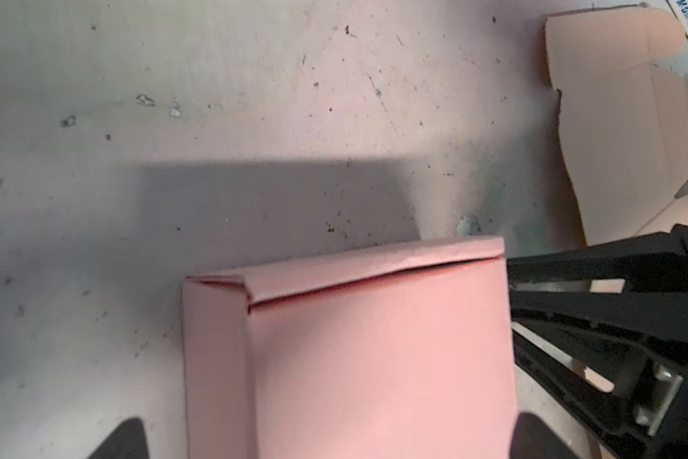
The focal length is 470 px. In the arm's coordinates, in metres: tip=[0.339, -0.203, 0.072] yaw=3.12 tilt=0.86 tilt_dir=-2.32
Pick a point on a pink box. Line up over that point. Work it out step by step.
Pink box: at (351, 354)
Where the gripper would land: (272, 412)
Gap right in the image ≈ 0.023 m
Gap up in the image ≈ 0.008 m
Image right, in the arm's axes = (cos(yaw), sin(yaw)) = (cos(3.12), sin(3.12)) = (-1.000, 0.022)
Image up, in the arm's axes = (-sin(yaw), cos(yaw)) = (-0.022, -1.000)
Move = gap right × image right + gap up × image up = 0.023 × (-1.000, 0.022) + 0.008 × (-0.022, -1.000) = (-0.023, -0.007) m
Target = tip + move = (0.339, -0.203) + (-0.023, -0.007) = (0.316, -0.210) m
Distance to move = √((-0.023)² + (-0.007)²) = 0.024 m
Lined up before the move (within 0.02 m)? 0.024 ≥ 0.02, so no
